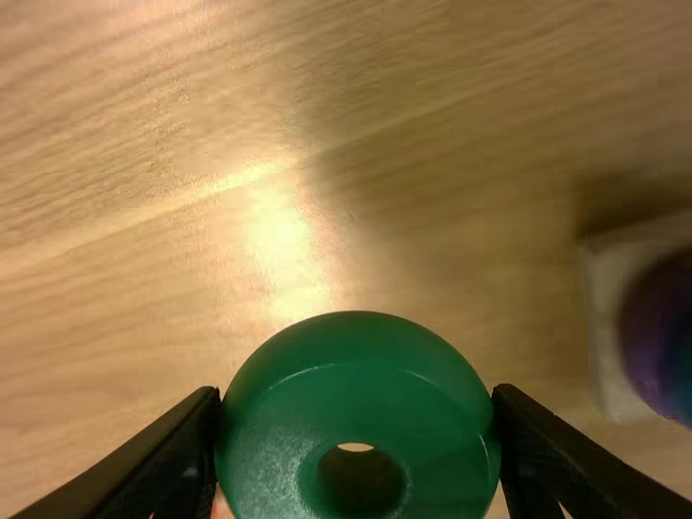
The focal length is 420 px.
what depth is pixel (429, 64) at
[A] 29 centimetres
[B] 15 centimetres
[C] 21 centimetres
B
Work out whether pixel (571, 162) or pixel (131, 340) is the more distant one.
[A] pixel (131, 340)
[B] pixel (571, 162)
A
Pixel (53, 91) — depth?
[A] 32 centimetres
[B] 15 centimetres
B
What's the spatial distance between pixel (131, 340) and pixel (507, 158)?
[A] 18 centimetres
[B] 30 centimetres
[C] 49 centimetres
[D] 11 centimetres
A
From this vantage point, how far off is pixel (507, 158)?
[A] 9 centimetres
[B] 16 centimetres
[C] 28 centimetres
B
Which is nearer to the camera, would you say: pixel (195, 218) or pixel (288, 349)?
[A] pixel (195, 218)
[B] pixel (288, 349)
B
